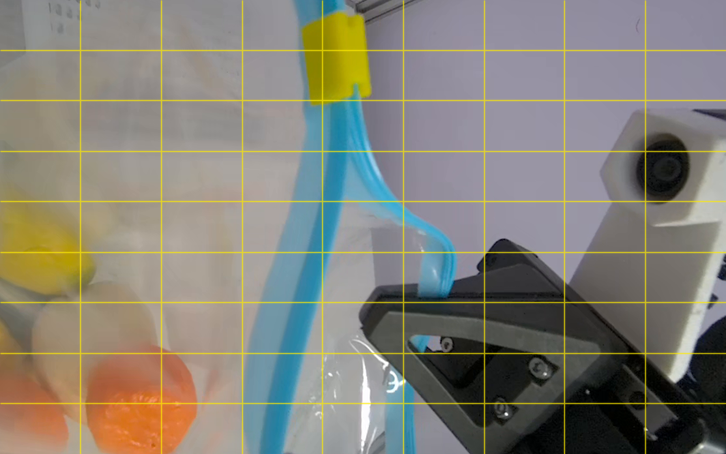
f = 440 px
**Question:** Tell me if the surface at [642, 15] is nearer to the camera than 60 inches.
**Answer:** yes

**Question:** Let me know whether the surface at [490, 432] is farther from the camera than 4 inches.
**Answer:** yes

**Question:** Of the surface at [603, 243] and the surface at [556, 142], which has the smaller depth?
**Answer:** the surface at [603, 243]

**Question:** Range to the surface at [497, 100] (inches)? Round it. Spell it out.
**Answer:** thirty inches

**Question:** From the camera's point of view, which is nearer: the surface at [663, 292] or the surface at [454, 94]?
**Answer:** the surface at [663, 292]

